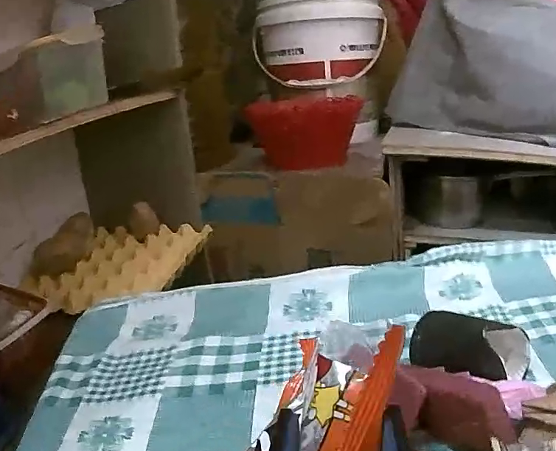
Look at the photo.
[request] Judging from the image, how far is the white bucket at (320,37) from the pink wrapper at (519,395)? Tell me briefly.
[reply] The distance from the white bucket at (320,37) to the pink wrapper at (519,395) is 896 millimeters.
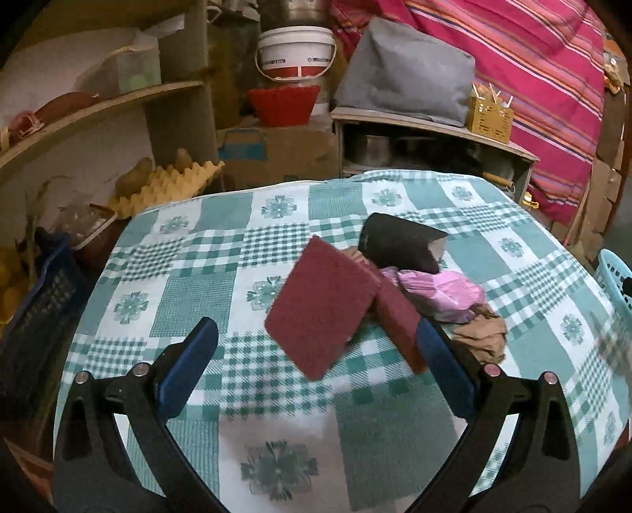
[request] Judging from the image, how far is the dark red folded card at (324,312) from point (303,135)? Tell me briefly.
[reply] The distance from the dark red folded card at (324,312) to point (303,135) is 571 millimeters.
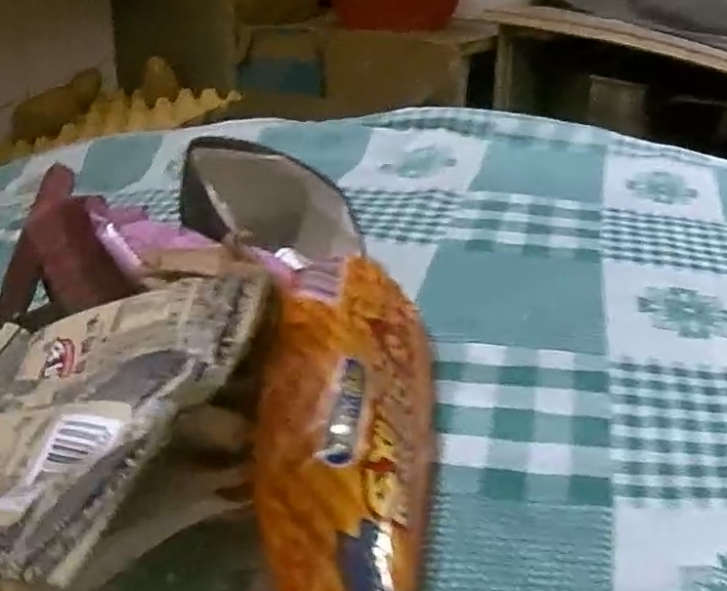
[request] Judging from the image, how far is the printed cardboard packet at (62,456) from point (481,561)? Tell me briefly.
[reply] The distance from the printed cardboard packet at (62,456) to point (481,561) is 108 millimeters.
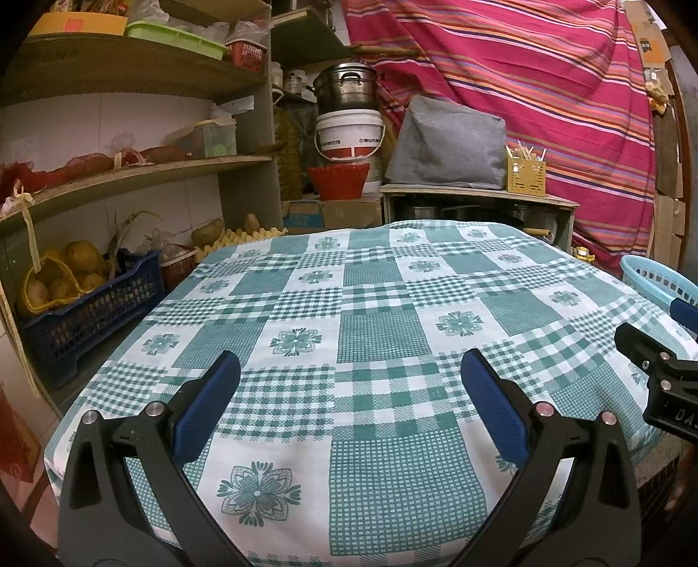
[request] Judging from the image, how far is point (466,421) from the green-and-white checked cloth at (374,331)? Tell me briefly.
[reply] The distance from point (466,421) to the green-and-white checked cloth at (374,331) is 126 millimeters.
